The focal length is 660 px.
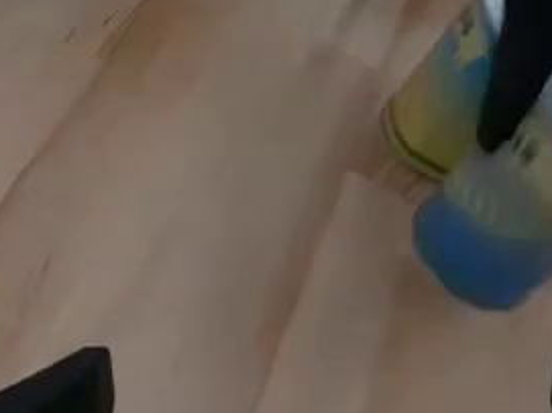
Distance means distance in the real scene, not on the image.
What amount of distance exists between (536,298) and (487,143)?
15.3cm

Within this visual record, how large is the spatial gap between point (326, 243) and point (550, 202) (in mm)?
125

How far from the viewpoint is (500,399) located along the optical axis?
32.4 centimetres

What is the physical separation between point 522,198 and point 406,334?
0.11m

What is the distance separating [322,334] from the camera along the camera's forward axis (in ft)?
1.01

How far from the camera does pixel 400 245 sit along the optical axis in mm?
350

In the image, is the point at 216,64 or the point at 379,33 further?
the point at 379,33

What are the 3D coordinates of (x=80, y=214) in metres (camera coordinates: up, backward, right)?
(-0.004, -0.298, -0.088)

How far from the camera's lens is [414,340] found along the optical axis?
324 millimetres

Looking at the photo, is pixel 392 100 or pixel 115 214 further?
pixel 392 100

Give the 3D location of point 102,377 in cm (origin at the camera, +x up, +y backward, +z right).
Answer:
(-2.6, -9.9, -2.6)

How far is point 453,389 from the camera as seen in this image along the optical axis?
317mm

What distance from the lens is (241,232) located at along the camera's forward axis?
12.63 inches

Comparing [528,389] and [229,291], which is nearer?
[229,291]

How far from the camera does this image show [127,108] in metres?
0.33

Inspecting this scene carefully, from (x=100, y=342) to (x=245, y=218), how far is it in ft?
0.31

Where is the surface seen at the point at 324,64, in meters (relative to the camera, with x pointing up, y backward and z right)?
(0.083, -0.395, 0.029)

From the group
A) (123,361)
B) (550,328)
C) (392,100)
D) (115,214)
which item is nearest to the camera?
(123,361)

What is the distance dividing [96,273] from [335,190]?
13.3 centimetres

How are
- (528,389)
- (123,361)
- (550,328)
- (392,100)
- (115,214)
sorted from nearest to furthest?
(123,361) → (115,214) → (528,389) → (550,328) → (392,100)

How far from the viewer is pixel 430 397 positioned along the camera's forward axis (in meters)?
0.31

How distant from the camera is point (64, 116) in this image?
1.048ft

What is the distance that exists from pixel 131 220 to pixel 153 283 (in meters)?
0.03
